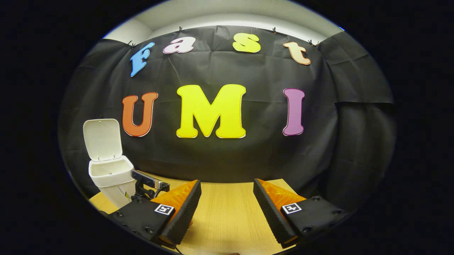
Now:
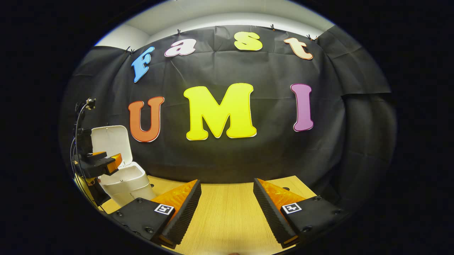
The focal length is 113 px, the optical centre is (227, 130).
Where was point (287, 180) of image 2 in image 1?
[276, 182]
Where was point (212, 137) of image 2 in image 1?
[202, 135]
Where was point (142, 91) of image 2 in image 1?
[137, 86]
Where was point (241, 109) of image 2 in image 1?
[231, 110]
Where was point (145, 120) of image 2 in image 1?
[137, 115]
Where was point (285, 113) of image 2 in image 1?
[276, 116]
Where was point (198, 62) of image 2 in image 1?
[195, 60]
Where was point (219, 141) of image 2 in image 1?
[208, 140]
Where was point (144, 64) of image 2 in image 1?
[143, 59]
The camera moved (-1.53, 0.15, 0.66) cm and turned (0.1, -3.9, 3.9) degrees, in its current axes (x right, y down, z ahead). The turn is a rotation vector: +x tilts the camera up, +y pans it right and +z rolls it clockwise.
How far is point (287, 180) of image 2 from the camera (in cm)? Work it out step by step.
Same point in image 1: (276, 182)
Lens distortion: too large to triangulate
Depth ≈ 58.1 cm
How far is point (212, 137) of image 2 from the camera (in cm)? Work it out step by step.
Same point in image 1: (202, 135)
Lens distortion: small
Corrected for the turn = (202, 135) rotated by (-0.1, 3.9, -3.9) degrees = (210, 137)
Shift in x = 210 - 212 = -2 px, too small to triangulate
Depth ≈ 55.9 cm
